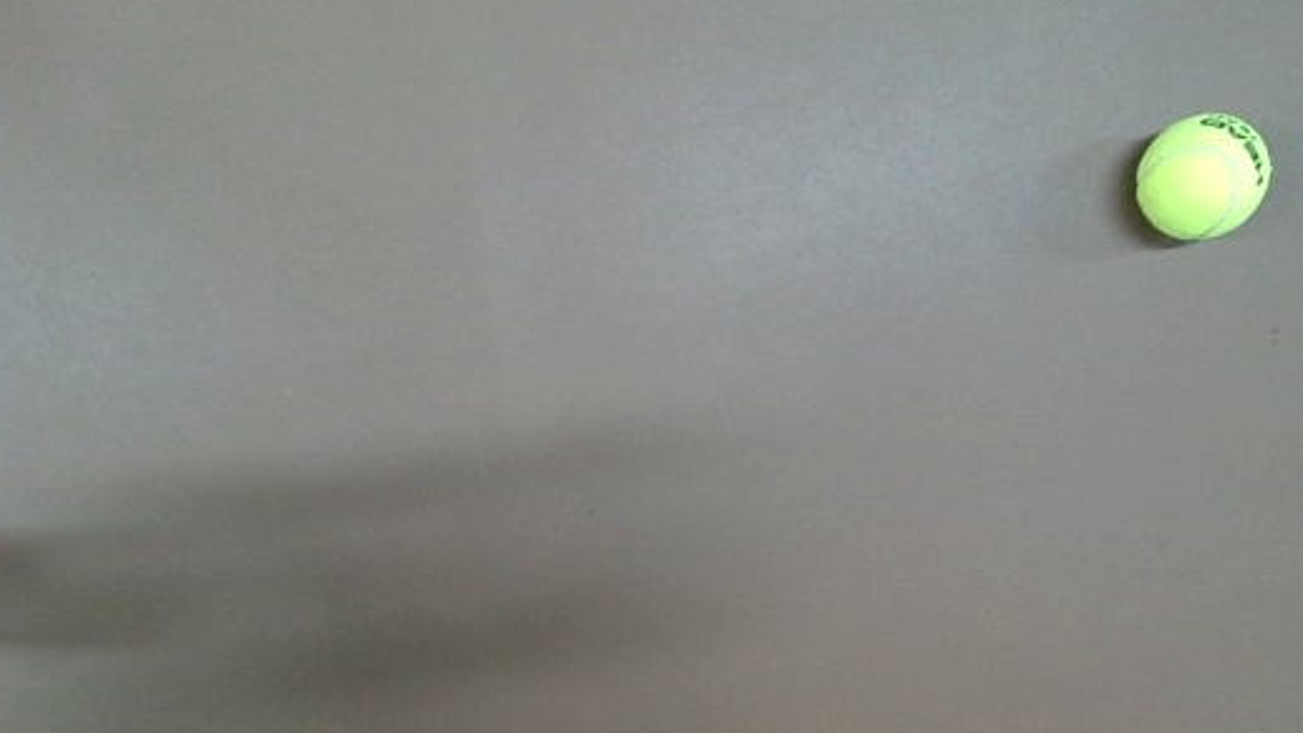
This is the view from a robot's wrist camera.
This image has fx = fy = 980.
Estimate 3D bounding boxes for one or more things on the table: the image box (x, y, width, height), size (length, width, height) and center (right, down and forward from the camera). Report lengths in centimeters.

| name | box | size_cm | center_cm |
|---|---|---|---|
| yellow tennis ball | [1137, 113, 136, 126] | [6.2, 5.8, 5.9] | [30.0, -10.5, 55.0] |

